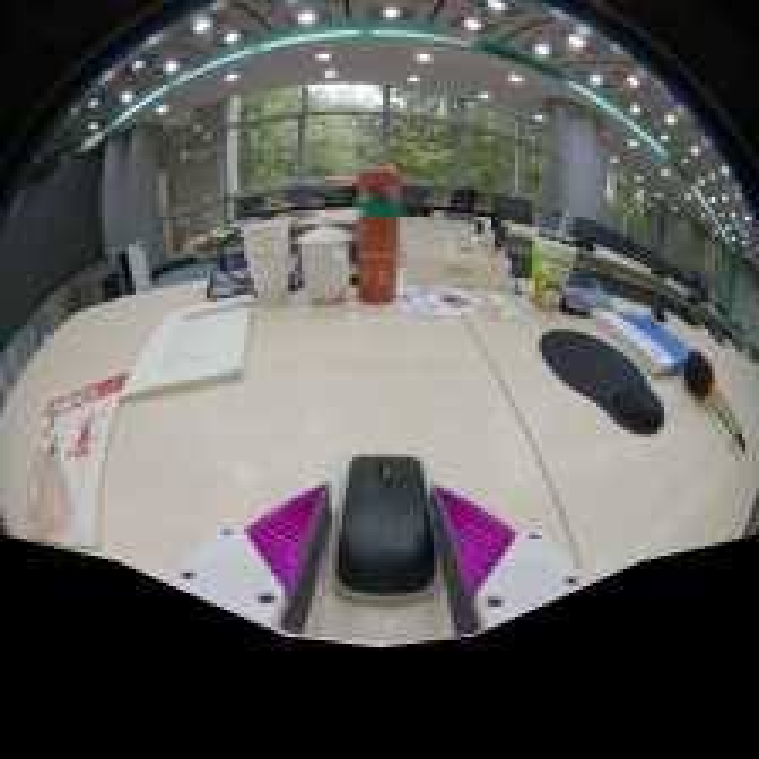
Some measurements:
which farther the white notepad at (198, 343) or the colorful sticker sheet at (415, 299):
the colorful sticker sheet
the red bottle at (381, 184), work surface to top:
207mm
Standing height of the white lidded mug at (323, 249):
113mm
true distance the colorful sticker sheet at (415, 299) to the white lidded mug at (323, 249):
178mm
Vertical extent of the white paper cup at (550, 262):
132mm
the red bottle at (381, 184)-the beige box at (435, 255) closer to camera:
the red bottle
